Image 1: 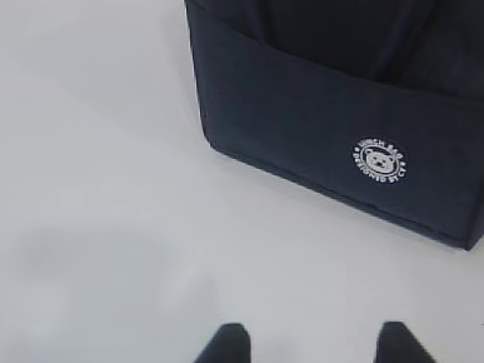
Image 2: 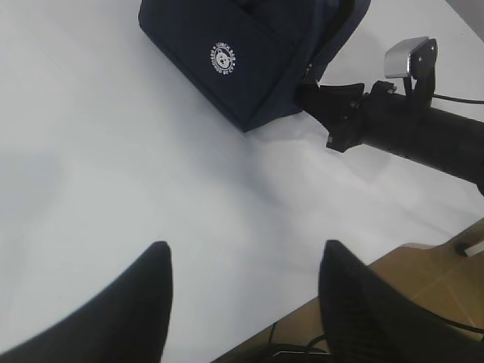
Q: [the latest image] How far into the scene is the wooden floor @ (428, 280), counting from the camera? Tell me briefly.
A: Approximately 1.434 m.
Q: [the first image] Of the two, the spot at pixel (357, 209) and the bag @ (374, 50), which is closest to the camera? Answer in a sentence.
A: The bag @ (374, 50) is closer.
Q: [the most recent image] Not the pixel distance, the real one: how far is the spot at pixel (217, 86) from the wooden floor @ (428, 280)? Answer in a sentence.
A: That's roughly 1.311 m.
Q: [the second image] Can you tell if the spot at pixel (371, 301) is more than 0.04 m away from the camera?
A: yep
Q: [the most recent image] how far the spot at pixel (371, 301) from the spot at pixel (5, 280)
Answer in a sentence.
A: It comes to 0.354 m.
